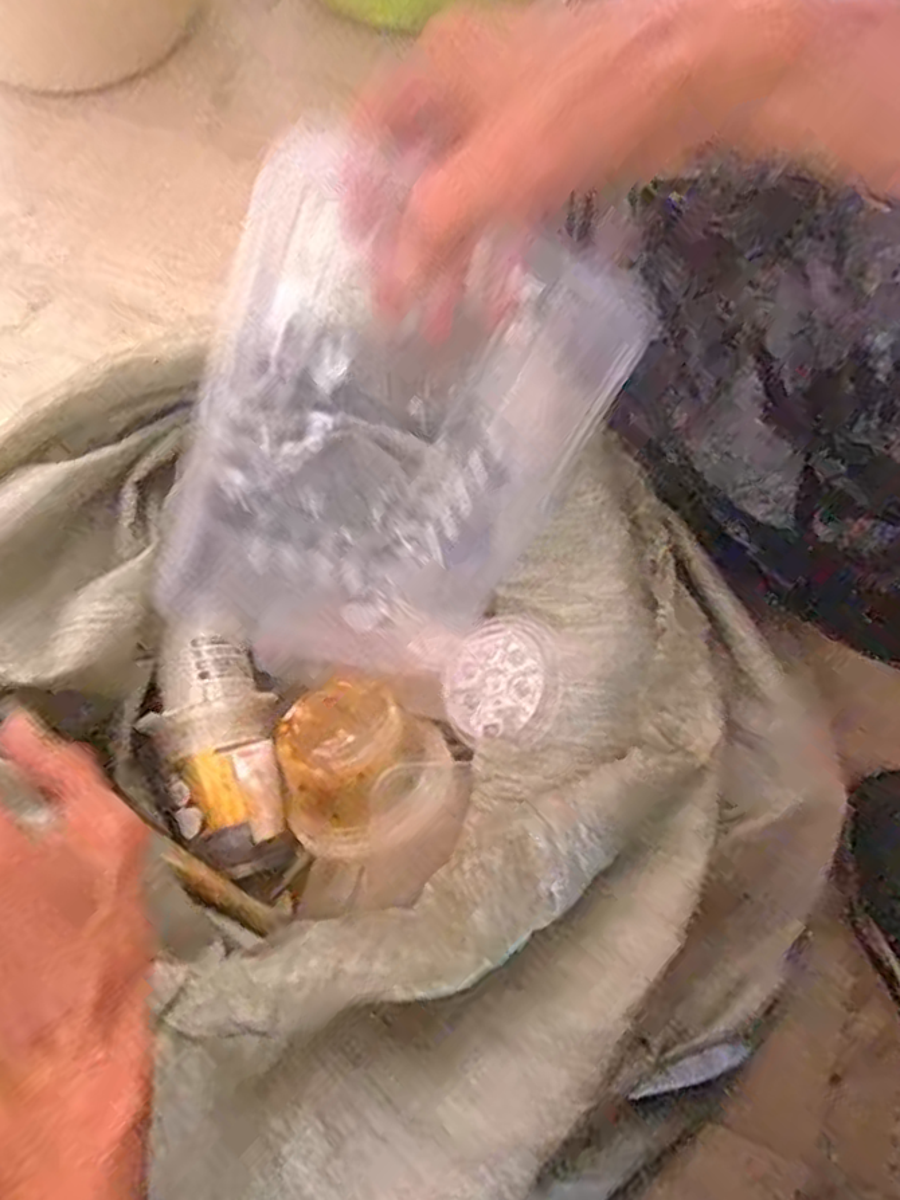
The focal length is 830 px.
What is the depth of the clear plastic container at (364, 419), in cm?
41.2
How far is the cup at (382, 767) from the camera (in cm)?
51.8
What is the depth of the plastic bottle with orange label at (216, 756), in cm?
54.5
